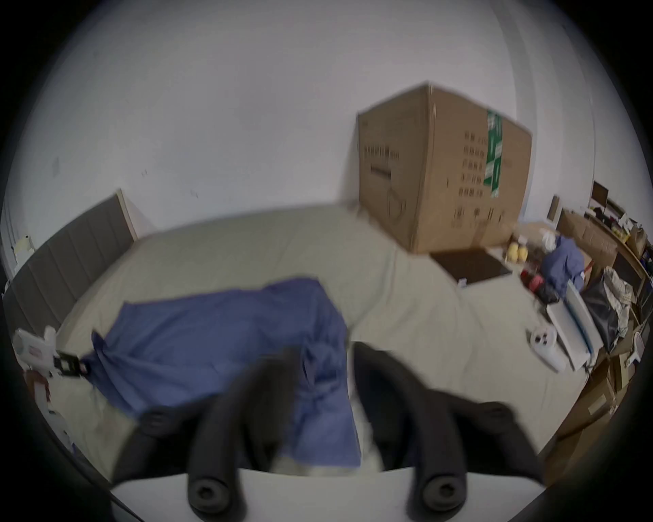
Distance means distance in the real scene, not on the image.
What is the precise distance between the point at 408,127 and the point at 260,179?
2.494 feet

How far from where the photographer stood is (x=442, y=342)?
304 millimetres

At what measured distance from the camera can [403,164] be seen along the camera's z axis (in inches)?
19.10

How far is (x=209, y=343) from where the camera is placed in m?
0.31

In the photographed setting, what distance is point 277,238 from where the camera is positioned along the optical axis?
671 mm

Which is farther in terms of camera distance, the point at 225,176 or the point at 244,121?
the point at 225,176

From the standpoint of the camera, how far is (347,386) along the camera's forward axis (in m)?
0.25

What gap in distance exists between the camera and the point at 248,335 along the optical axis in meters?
0.32

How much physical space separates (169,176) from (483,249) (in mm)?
1553

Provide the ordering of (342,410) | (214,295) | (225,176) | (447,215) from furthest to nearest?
(225,176) → (447,215) → (214,295) → (342,410)

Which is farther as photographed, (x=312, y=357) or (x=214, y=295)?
(x=214, y=295)

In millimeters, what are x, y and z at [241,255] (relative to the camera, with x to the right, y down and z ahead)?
(-272, -19, 580)

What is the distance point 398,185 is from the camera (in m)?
0.54

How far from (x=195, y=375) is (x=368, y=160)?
0.91 meters

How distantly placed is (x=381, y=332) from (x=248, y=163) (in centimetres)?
96.1

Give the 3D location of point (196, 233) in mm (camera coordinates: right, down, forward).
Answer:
(-606, -129, 765)

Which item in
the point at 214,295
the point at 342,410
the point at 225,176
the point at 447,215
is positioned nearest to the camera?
the point at 342,410

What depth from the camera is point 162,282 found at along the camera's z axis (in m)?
0.47

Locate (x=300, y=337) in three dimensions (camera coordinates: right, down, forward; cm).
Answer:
(-4.6, 13.2, 31.7)

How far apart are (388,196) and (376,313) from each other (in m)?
0.42

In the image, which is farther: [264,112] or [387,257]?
[264,112]

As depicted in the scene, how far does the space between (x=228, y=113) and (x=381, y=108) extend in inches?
28.58

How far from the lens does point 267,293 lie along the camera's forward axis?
41.6cm
